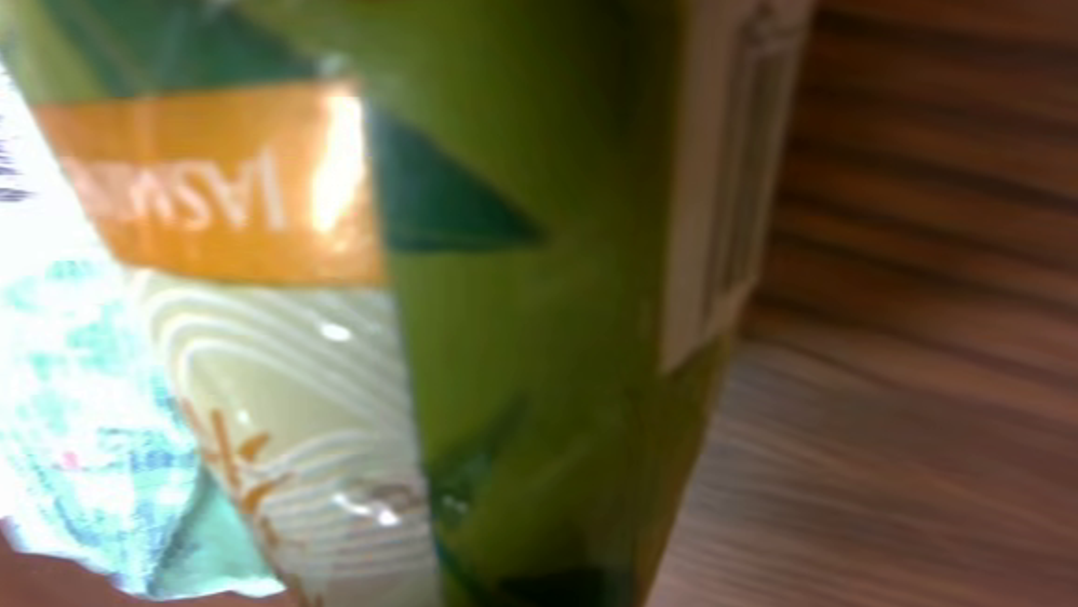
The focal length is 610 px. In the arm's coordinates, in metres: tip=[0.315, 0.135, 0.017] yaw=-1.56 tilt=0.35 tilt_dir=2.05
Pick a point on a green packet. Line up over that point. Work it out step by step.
Green packet: pixel (423, 179)
Spot straight below the gripper: (530, 416)
Error right in the image ≈ 0.000 m
Error up in the image ≈ 0.063 m
Image right, in the arm's axes = (cos(yaw), sin(yaw)) = (cos(-1.56), sin(-1.56)) = (0.011, -1.000)
Image up, in the arm's axes = (-sin(yaw), cos(yaw)) = (1.000, 0.011)
Move = error right · image right + error up · image up = 0.000 · (0.011, -1.000) + 0.063 · (1.000, 0.011) = (0.063, 0.001) m
Goal = tip + move = (0.315, 0.135) + (0.063, 0.001) = (0.378, 0.136) m
Length of the move = √(0.063² + 0.001²) = 0.063 m
Lined up to begin with (within 0.02 m)? 0.063 ≥ 0.02, so no
